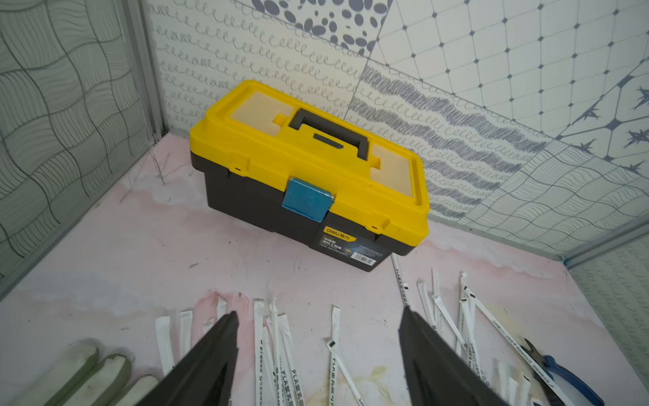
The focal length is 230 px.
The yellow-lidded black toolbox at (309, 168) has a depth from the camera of 32 centimetres.
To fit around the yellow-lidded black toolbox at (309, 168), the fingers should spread 22 centimetres.
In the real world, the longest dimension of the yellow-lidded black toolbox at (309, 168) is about 36 centimetres.
